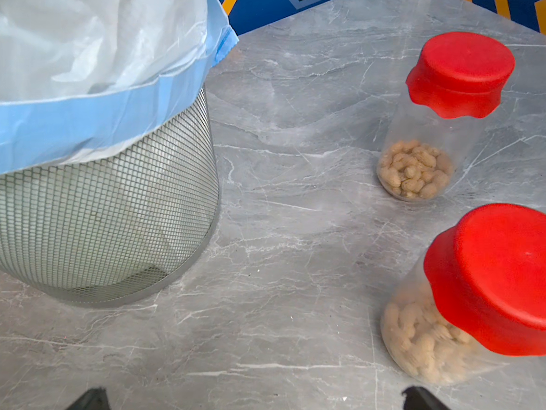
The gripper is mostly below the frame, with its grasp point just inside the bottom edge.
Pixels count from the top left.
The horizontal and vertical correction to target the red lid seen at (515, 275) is 124 mm to the right and 2 mm up.
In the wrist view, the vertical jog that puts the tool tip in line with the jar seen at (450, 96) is 66 mm up.
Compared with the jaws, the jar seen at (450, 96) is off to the right.
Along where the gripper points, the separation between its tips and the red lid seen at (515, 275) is 61 mm.
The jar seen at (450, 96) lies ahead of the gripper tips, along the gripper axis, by 192 mm.
